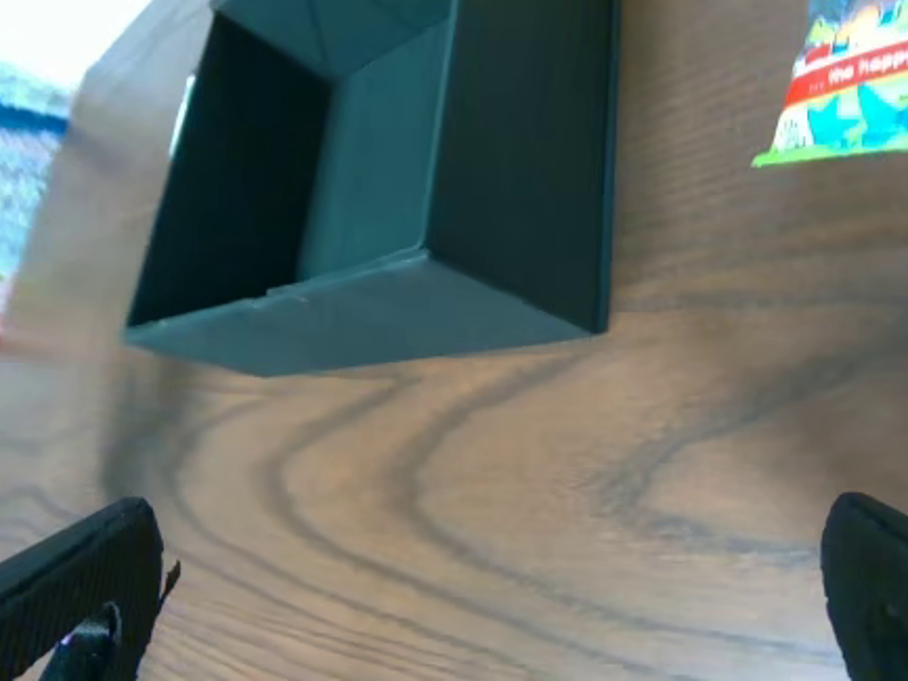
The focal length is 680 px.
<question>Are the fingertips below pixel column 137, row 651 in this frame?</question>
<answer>no</answer>
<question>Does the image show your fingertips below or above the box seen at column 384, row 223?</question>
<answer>below</answer>
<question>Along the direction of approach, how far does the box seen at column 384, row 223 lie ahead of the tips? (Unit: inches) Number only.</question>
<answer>9.4</answer>
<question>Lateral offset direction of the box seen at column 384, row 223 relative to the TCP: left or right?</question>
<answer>left</answer>
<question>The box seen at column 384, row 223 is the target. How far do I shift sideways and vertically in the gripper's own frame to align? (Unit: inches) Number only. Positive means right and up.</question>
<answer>(-1.9, -1.2)</answer>
